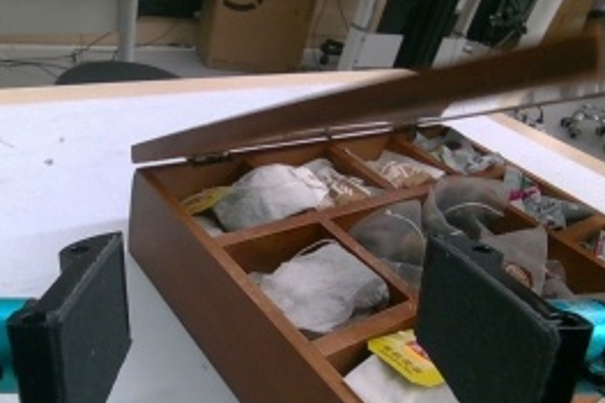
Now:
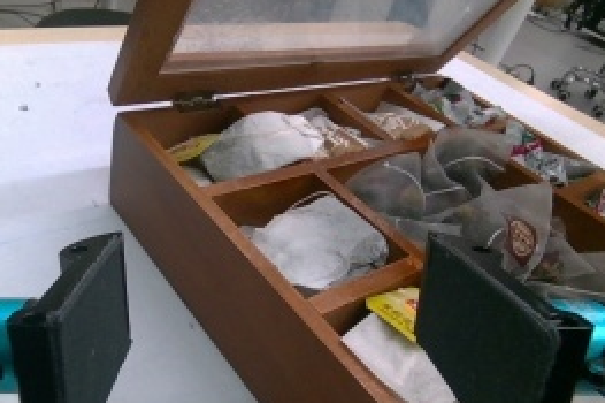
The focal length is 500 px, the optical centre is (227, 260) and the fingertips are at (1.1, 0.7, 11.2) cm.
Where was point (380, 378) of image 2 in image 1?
out of view
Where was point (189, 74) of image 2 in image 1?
[203, 130]
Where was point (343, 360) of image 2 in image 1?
[345, 399]
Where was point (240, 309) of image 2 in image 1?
[249, 351]
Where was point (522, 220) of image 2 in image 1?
[517, 264]
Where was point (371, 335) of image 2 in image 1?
[372, 375]
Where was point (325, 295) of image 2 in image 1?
[328, 338]
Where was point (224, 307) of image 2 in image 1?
[234, 349]
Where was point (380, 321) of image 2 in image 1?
[381, 362]
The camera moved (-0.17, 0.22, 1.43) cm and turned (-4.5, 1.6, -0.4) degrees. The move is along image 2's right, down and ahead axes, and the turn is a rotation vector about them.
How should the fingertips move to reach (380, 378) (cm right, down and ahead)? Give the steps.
Match in image 1: out of view, so can't triangulate
Depth ~ 14.0 cm
Right of the camera = (x - centre x) * depth / focal length = (380 - 227) * 14.0 / 500 = 4.3 cm
Down from the camera = (y - centre y) * depth / focal length = (378 - 260) * 14.0 / 500 = 3.3 cm
Offset = (right, down, depth) - fingertips = (4.3, 3.3, 14.0) - (1.1, 0.7, 11.2) = (3.2, 2.6, 2.8) cm
Is that point where the fingertips would close? no
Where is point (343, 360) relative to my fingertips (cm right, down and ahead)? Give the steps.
Match in image 1: (345, 399)
Lens distortion: small
Without the rotation = (345, 399) rotated by (4.5, -1.6, 0.4) degrees = (328, 358)
Parallax in x = 328 - 343 = -15 px
Pixels from centre = 328 - 227 = 101 px
Depth = (focal length * move right - pixels from centre * move ahead) / parallax = (500 * (-0.17) - 101 * 1.43) / (-15) = (-85 - 144.43) / (-15) = -229.43 / (-15) = 15.3 cm
Right of the camera = (x - centre x) * depth / focal length = (343 - 227) * 15.3 / 500 = 3.5 cm
Down from the camera = (y - centre y) * depth / focal length = (360 - 260) * 15.3 / 500 = 3.1 cm
Offset = (right, down, depth) - fingertips = (3.5, 3.1, 15.3) - (1.1, 0.7, 11.2) = (2.4, 2.4, 4.1) cm
Is that point where the fingertips would close? no
